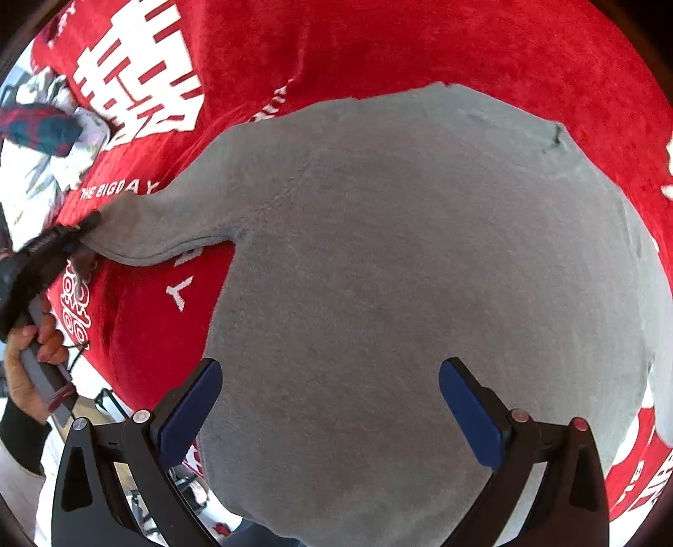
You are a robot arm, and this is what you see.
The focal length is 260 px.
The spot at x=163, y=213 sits 9.3 inches from the camera.
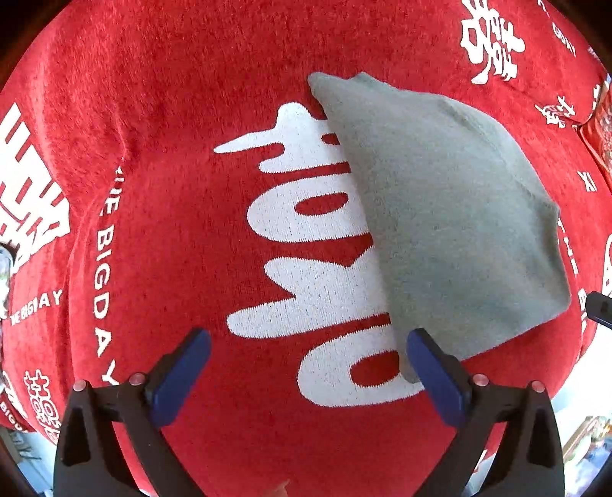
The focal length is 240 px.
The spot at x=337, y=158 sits 8.1 inches from the camera.
